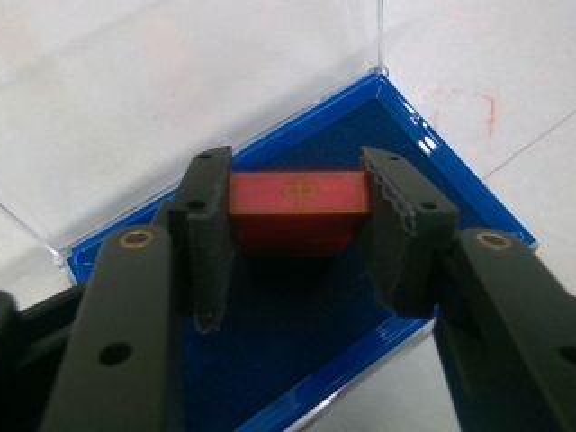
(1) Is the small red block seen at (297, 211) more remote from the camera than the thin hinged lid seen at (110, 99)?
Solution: No
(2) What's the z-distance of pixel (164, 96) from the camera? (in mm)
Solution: 166 mm or so.
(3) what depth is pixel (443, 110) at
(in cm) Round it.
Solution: I'd say 17 cm.
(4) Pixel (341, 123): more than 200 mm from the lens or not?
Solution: No
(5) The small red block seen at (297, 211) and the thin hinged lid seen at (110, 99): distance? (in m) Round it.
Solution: Roughly 0.12 m.
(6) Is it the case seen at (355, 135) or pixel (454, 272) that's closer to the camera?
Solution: Pretty sure it's pixel (454, 272).
